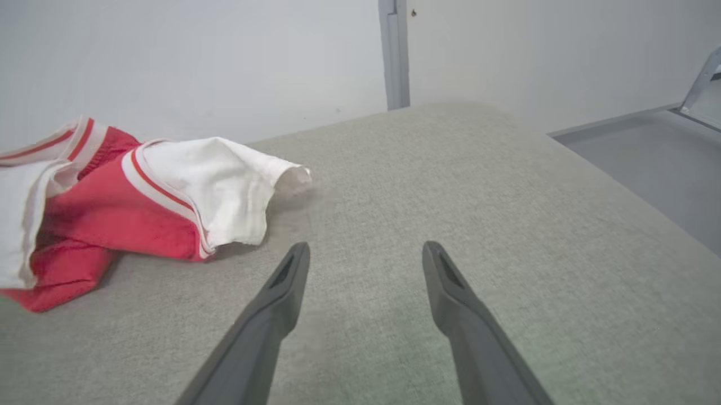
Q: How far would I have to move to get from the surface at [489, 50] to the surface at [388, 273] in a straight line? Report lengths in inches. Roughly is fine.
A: 23 in or so.
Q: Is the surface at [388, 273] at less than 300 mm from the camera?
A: yes
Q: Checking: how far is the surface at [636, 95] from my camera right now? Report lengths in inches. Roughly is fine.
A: 31 in or so.
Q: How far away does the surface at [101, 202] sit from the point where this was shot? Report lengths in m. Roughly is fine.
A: Roughly 0.18 m from the viewpoint.
